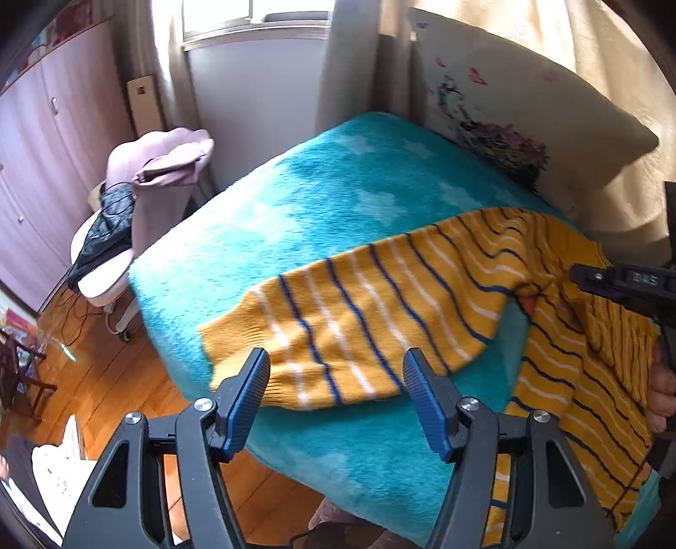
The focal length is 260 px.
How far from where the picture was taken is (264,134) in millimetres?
696

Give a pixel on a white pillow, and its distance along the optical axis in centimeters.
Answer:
(528, 110), 19.3 centimeters

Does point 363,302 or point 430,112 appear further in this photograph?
point 430,112

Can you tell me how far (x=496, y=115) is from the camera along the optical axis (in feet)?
0.771

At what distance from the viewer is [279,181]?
0.835 ft

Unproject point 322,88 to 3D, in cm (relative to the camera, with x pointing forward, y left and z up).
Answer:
(36.5, 2.5, 34.9)

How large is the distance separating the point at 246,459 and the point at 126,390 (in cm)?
54.9

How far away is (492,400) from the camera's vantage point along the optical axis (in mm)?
157

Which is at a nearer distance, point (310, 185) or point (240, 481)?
point (310, 185)

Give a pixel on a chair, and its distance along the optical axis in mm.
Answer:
(139, 202), 437 mm

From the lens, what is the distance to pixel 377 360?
0.530 ft

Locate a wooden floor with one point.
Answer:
[105,371]

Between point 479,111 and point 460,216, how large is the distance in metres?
0.169

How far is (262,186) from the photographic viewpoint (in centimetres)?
25.1

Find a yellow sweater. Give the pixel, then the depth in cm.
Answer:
[380, 304], 18.6 cm

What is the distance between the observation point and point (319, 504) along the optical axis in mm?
605

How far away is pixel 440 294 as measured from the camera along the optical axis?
0.632ft

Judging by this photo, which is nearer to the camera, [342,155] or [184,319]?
[184,319]

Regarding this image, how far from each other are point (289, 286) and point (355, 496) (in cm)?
15.3

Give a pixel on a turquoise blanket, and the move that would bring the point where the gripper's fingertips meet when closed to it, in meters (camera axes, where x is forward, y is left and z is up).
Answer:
[295, 202], offset (0.110, 0.039, 0.113)

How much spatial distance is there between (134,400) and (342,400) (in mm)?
1009

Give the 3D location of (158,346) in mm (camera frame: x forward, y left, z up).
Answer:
(176, 150, -52)
